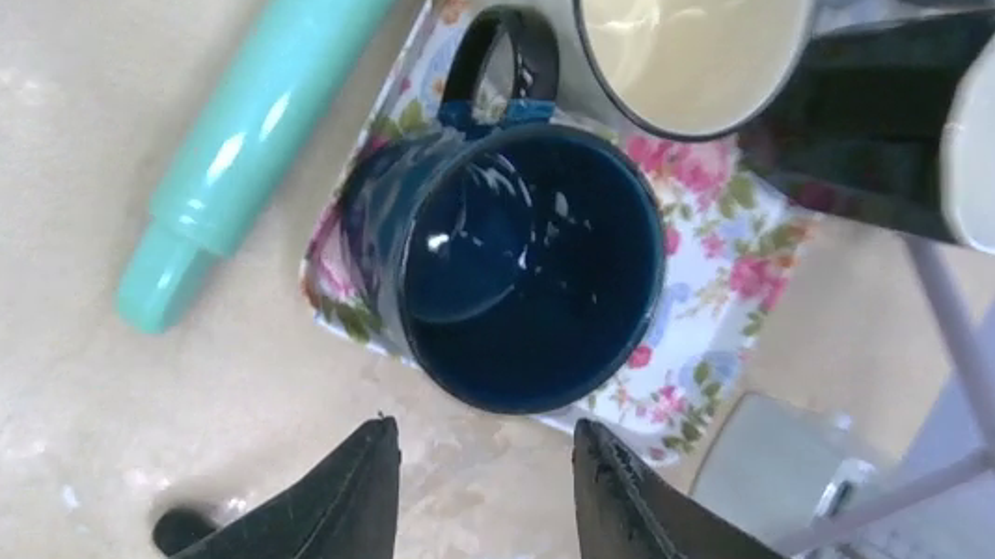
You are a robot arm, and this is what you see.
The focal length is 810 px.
right or left: where does the patterned tray located at x=736, y=231 have to go to get to the dark blue mug?
Answer:
left
If the camera-carrying gripper advances 0.1 meters, do the fingertips travel past the point even with the patterned tray located at x=736, y=231? (yes/no)
Answer:
no
